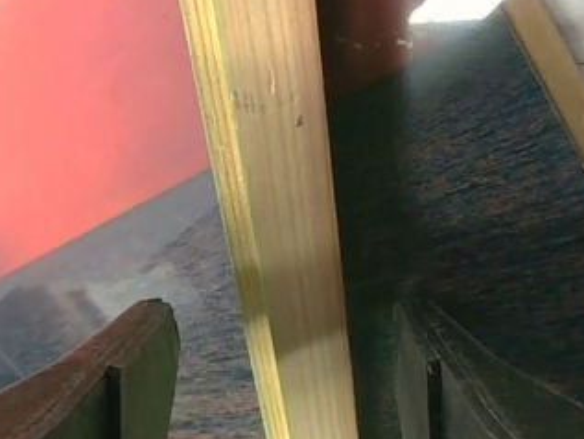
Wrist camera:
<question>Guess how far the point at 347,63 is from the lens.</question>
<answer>13.3 cm</answer>
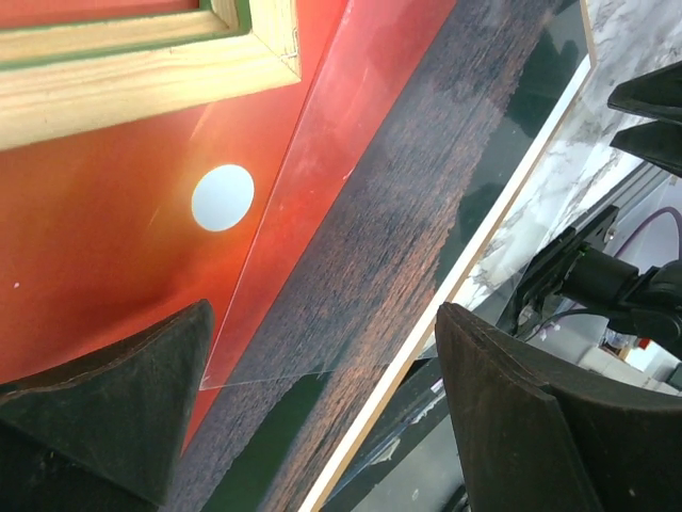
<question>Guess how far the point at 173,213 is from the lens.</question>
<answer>14.2 cm</answer>
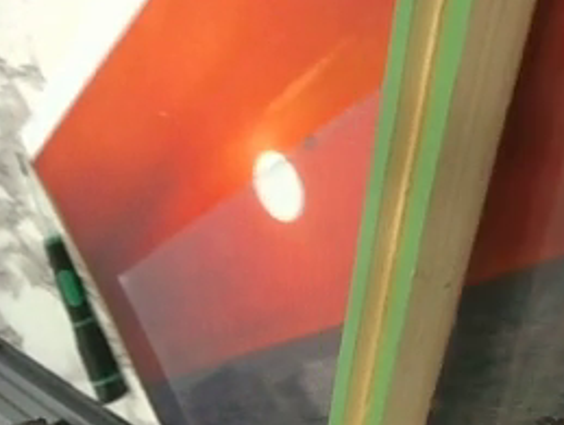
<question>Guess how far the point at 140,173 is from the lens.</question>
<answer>36.9 cm</answer>
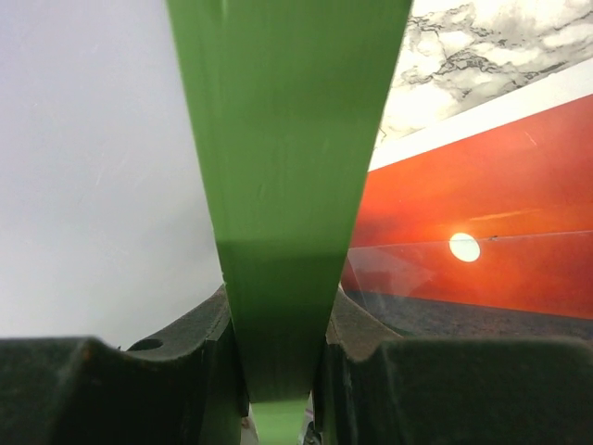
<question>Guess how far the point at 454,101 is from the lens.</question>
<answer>25.1 cm</answer>
